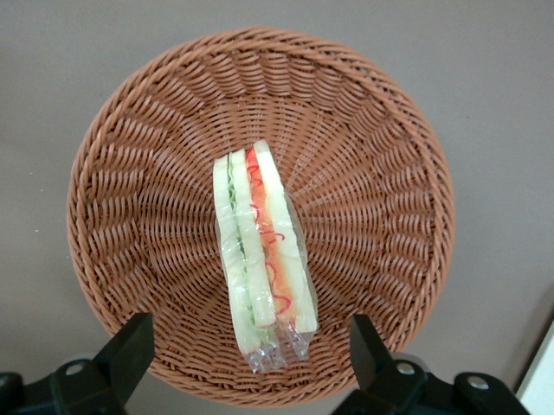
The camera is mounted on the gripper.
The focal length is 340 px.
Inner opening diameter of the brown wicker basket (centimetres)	27
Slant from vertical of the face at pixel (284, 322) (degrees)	70
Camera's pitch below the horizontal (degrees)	82
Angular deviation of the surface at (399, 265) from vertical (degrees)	24
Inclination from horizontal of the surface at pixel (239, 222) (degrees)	44
